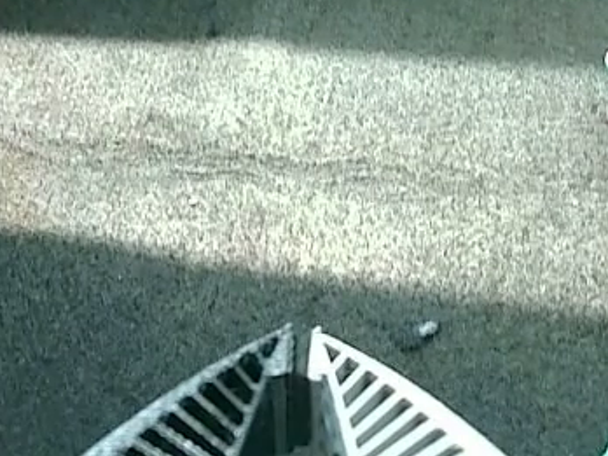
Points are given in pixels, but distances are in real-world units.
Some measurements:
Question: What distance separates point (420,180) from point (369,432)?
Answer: 6.2 inches

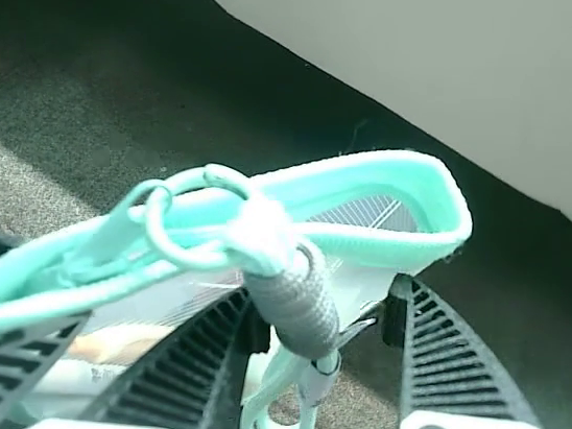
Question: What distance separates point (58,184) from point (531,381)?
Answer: 14.2 inches

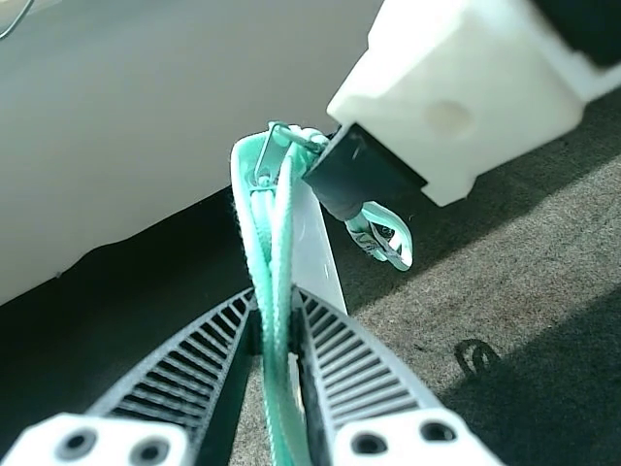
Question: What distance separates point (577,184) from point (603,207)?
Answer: 1.3 inches

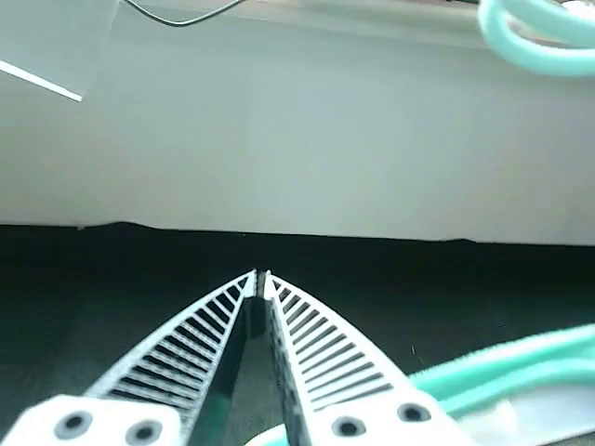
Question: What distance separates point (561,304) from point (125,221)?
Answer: 20.0 inches

